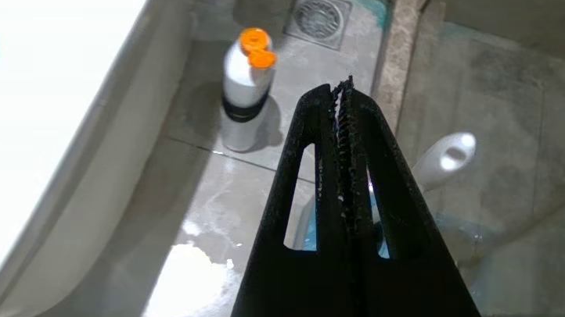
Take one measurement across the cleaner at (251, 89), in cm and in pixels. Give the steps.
Physical size ≈ 5.5 cm
Endpoints: (223, 86), (268, 92)
Apparent size = √((268 − 223)² + (92 − 86)²) = 45 px
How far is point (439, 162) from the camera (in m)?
0.34
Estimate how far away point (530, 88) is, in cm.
85.3
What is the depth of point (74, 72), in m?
0.36
